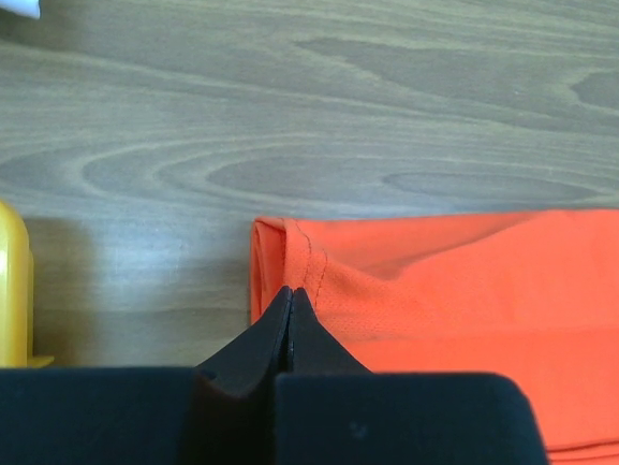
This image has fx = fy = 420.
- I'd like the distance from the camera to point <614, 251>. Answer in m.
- 0.258 m
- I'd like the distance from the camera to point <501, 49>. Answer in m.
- 0.268 m
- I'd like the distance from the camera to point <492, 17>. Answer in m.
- 0.268 m
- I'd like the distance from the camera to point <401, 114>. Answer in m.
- 0.243 m
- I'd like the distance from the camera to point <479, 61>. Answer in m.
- 0.262 m
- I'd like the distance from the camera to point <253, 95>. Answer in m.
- 0.221 m
